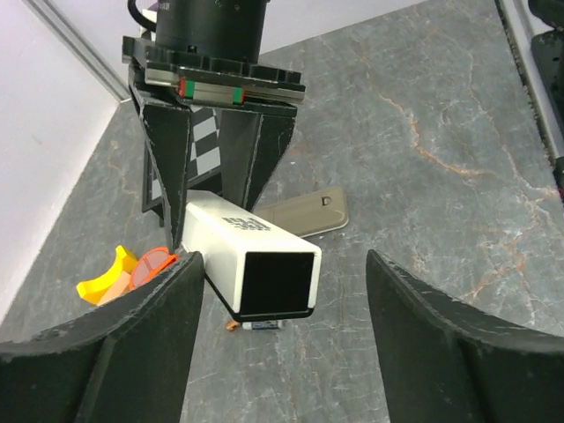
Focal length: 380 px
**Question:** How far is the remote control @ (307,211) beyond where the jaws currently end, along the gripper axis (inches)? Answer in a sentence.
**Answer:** In the pointing direction, the distance still to close between the jaws and the remote control @ (307,211) is 6.8 inches.

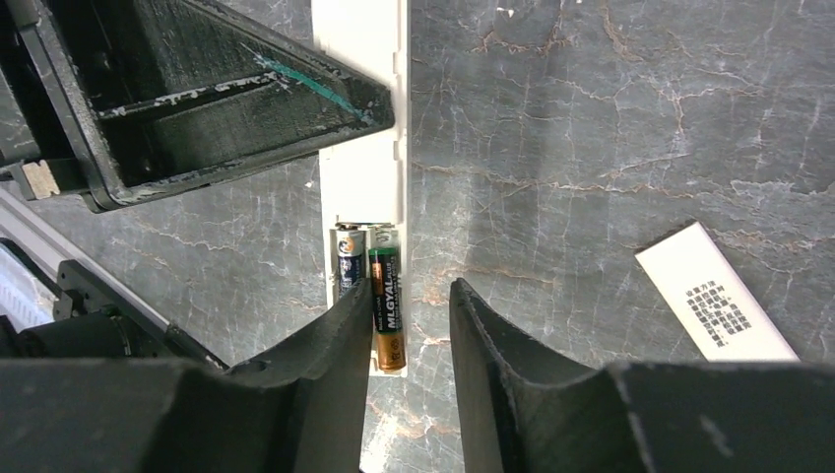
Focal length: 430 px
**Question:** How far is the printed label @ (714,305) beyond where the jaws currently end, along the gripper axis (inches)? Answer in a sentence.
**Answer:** In the pointing direction, the distance still to close between the jaws and the printed label @ (714,305) is 0.4 inches.

